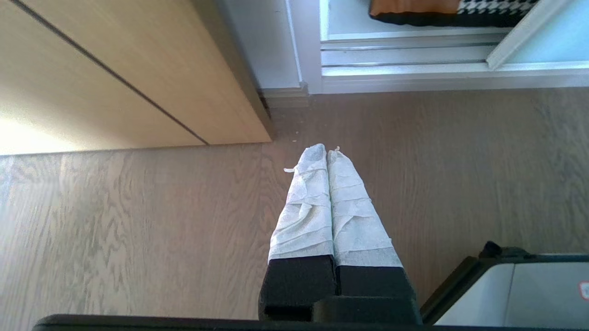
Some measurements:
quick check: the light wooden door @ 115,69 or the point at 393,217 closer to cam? The light wooden door @ 115,69, by the look of it.
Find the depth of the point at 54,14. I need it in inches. Roughly 11.6 in.
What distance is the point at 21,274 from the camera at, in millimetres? Looks like 699 mm.
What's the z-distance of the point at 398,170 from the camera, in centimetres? Maybe 68.2 cm.
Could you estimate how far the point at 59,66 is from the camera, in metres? Estimated at 0.380 m.
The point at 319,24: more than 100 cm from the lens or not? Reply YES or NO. NO
